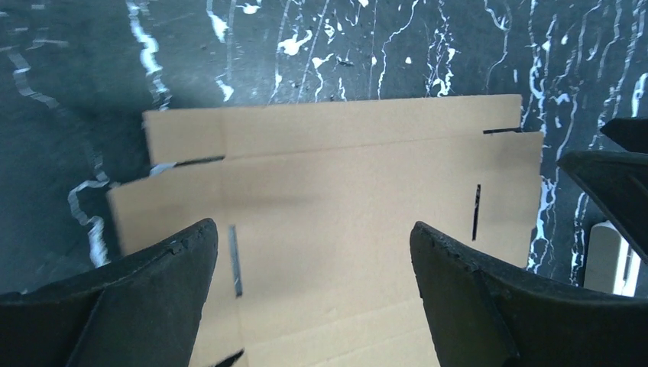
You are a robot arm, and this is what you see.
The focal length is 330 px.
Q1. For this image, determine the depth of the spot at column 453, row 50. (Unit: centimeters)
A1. 24 cm

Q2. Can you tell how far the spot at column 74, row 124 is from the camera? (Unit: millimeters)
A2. 165 mm

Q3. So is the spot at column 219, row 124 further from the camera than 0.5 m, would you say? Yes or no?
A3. No

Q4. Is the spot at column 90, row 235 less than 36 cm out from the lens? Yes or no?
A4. Yes

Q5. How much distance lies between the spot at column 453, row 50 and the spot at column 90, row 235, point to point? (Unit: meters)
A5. 0.26 m

